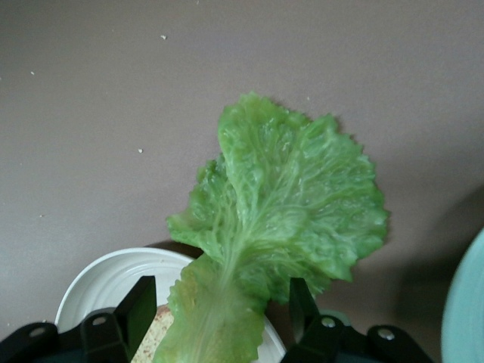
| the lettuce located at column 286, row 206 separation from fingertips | 58mm. |
